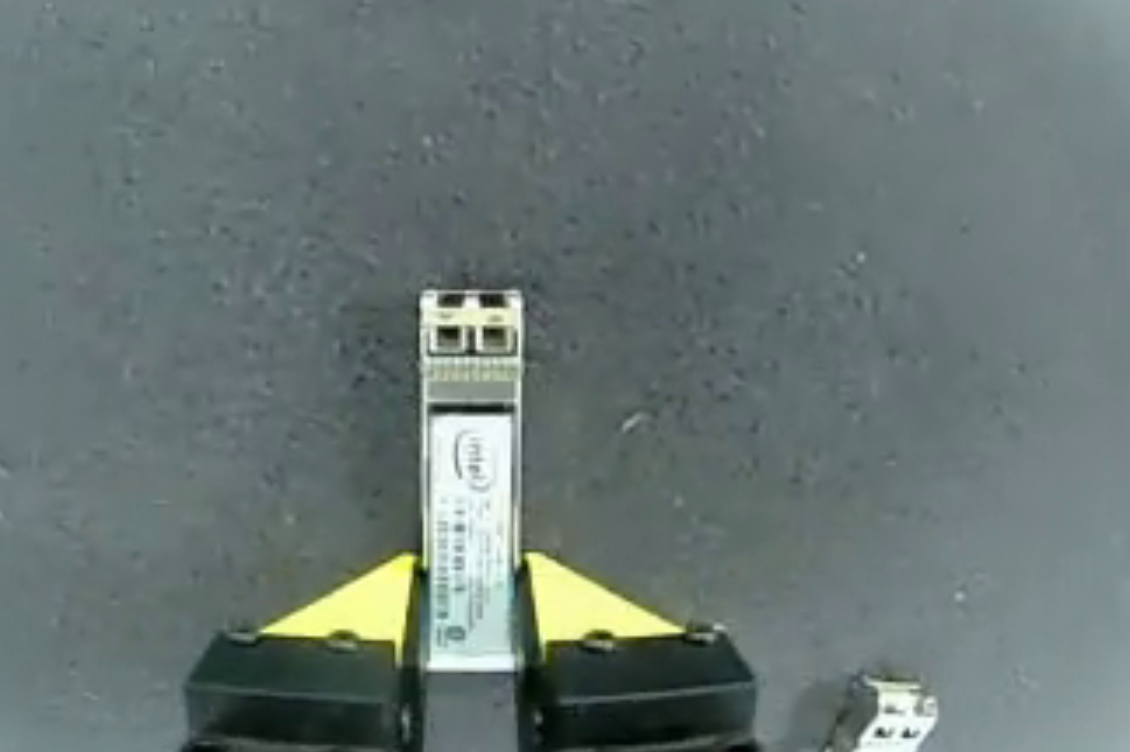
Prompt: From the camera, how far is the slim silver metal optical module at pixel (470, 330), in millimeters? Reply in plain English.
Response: In this image, the depth of the slim silver metal optical module at pixel (470, 330) is roughly 104 millimeters.

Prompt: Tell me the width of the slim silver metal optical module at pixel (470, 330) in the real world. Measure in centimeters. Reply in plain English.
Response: Edge to edge, the slim silver metal optical module at pixel (470, 330) spans 1.4 centimeters.

